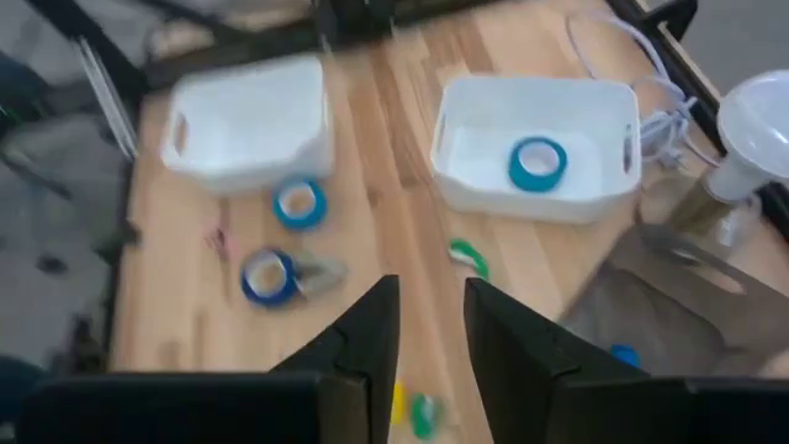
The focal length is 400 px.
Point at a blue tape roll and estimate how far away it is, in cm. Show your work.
Location: (533, 183)
Edges: (509, 164), (566, 164)
Size in the image = 566 − 509 = 57 px
True size ≈ 6.0 cm
Depth = focal length × true size ÷ size in the image = 400 × 6.0 ÷ 57 = 42.1 cm
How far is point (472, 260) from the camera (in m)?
0.43
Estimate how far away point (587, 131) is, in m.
0.48
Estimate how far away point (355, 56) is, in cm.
61.6
